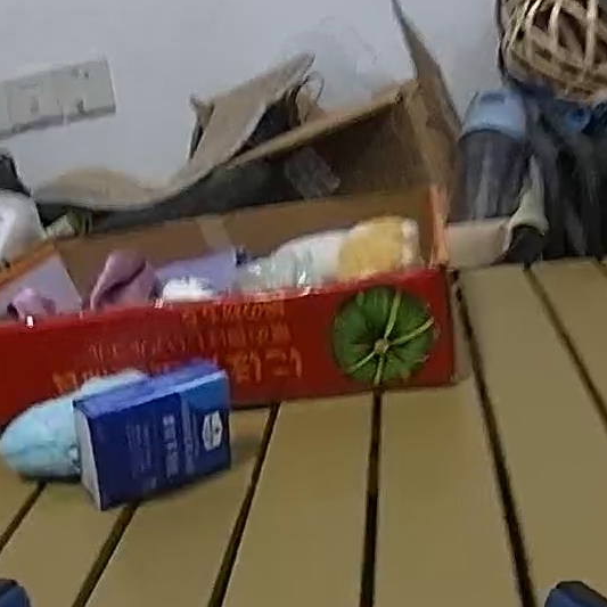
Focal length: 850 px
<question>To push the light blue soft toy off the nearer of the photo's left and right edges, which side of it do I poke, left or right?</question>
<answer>right</answer>
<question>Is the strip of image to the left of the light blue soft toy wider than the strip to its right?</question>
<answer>no</answer>
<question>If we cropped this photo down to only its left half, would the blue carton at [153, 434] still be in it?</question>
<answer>yes</answer>
